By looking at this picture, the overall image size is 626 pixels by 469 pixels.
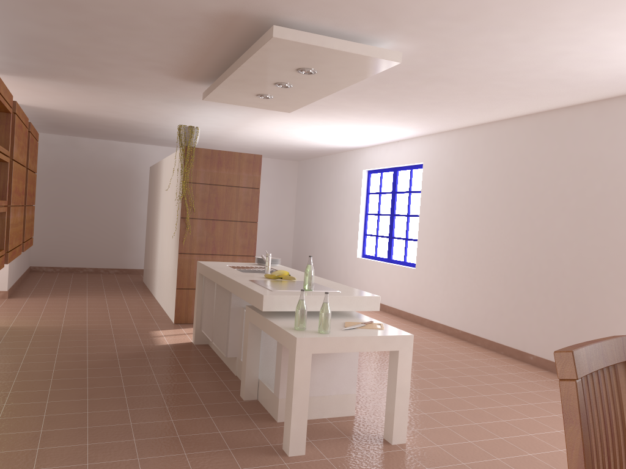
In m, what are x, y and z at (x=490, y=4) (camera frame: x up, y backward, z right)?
(1.24, -2.91, 0.95)

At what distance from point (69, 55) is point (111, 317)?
301 centimetres

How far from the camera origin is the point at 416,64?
13.4 ft

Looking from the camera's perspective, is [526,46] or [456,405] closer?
[526,46]

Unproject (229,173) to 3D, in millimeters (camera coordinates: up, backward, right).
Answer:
(708, -6250, -962)

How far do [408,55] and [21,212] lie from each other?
11.3ft

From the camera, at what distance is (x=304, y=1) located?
3038 mm

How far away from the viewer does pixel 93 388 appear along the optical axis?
379cm

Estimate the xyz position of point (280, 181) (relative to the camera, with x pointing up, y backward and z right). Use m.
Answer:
(1.12, -11.46, -0.68)

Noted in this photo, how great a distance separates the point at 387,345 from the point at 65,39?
324 cm

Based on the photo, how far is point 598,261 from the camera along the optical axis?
4.71 metres

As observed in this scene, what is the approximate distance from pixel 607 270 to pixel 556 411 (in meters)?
1.40

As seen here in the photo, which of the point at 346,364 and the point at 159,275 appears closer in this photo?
the point at 346,364

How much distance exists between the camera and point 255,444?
9.98 feet

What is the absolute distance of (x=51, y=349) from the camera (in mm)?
4703

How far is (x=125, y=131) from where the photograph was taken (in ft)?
28.8

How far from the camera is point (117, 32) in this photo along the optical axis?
150 inches

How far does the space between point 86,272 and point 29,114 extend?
11.2ft

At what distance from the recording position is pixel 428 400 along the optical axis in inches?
158

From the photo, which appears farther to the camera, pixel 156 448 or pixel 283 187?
pixel 283 187

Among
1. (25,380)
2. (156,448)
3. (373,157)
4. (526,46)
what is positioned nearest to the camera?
(156,448)

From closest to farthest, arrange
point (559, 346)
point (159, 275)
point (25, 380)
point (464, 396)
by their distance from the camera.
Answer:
point (25, 380)
point (464, 396)
point (559, 346)
point (159, 275)

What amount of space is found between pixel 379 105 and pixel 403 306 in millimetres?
3093
